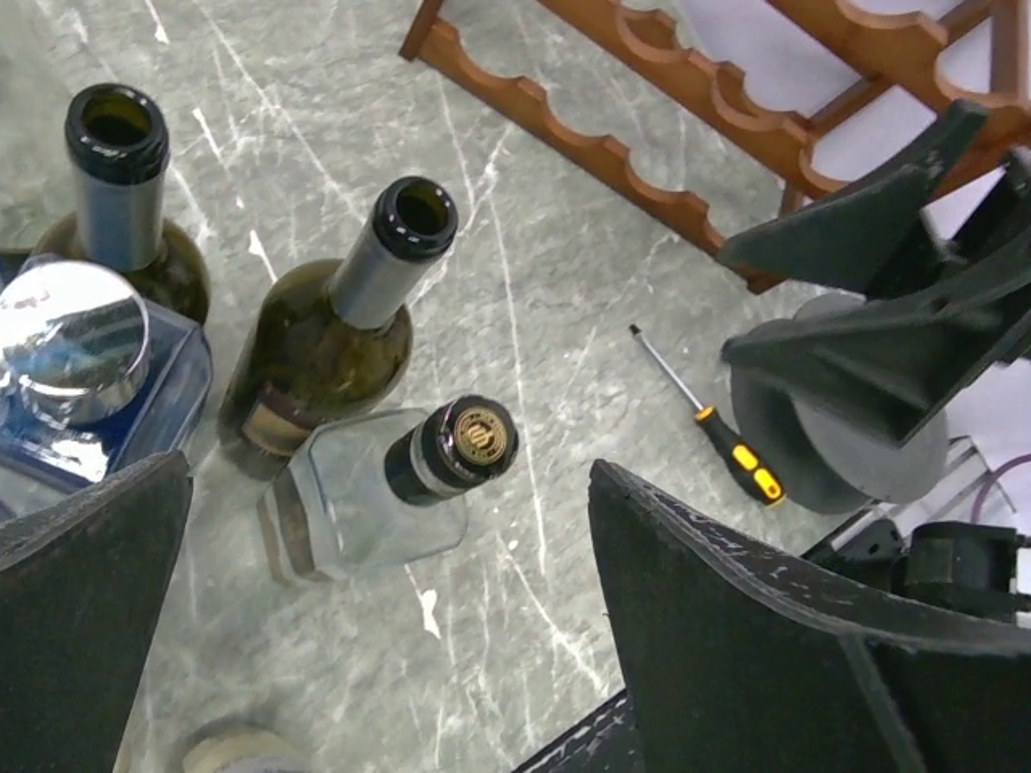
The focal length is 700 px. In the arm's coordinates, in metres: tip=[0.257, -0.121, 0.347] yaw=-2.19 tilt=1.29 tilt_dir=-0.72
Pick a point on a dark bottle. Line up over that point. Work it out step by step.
Dark bottle: pixel (329, 342)
Going straight down, the gripper lands at: (220, 602)
Error right in the picture ≈ 0.013 m
Error up in the picture ≈ 0.092 m
Picture right, in the arm's axes = (cos(yaw), sin(yaw)) = (cos(-2.19), sin(-2.19)) = (-0.580, -0.814)
Picture up, in the arm's axes = (-sin(yaw), cos(yaw)) = (0.814, -0.580)
Move = error right × picture right + error up × picture up = 0.013 × (-0.580, -0.814) + 0.092 × (0.814, -0.580) = (0.067, -0.064) m
Target = tip + move = (0.257, -0.121) + (0.067, -0.064) = (0.324, -0.185) m
Distance to move = √(0.067² + (-0.064)²) = 0.093 m
Lined up before the move (within 0.02 m)? 0.093 ≥ 0.02, so no
